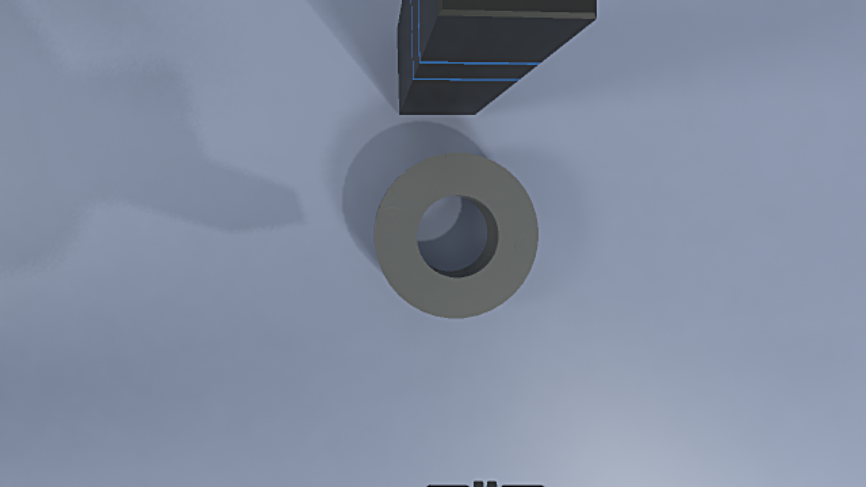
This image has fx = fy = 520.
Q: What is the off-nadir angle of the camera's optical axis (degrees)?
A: 9 degrees
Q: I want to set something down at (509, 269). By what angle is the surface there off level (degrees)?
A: 0 degrees
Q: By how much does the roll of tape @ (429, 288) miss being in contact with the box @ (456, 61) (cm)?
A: 1.7 centimetres
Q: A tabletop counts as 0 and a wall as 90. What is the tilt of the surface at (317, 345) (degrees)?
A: 0 degrees
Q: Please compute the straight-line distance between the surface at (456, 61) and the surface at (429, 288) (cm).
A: 9.4 centimetres
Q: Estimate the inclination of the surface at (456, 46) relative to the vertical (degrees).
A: 0 degrees
